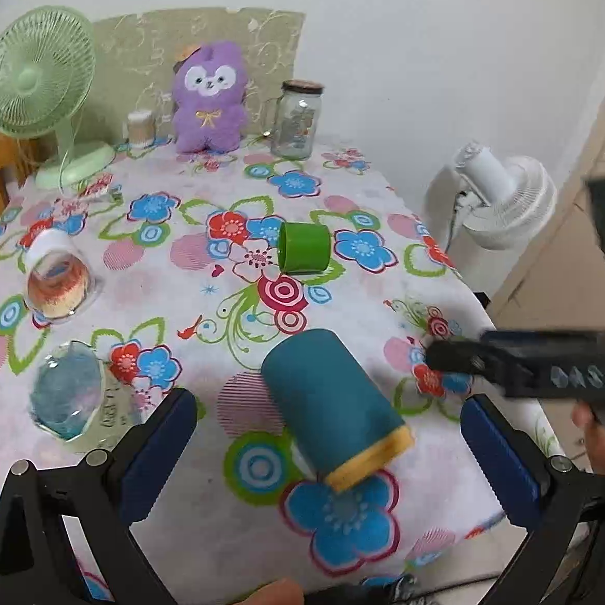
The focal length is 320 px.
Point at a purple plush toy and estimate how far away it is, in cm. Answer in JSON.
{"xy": [210, 85], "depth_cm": 43.2}
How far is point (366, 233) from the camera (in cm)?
41.2
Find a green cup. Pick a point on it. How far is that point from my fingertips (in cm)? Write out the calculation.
Where the fingertips would meet: at (325, 382), depth ≈ 13.1 cm
Green cup: at (304, 245), depth ≈ 30.4 cm
Forward = object depth - fingertip depth = 30.4 - 13.1 = 17.3 cm
Right of the fingertips ≈ -2.0 cm
Down from the fingertips ≈ -8.7 cm
Distance = sqrt(forward^2 + right^2 + down^2) = sqrt(17.3^2 + (-2.0)^2 + (-8.7)^2) = 19.5 cm
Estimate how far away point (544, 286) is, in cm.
107.5
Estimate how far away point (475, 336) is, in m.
0.323
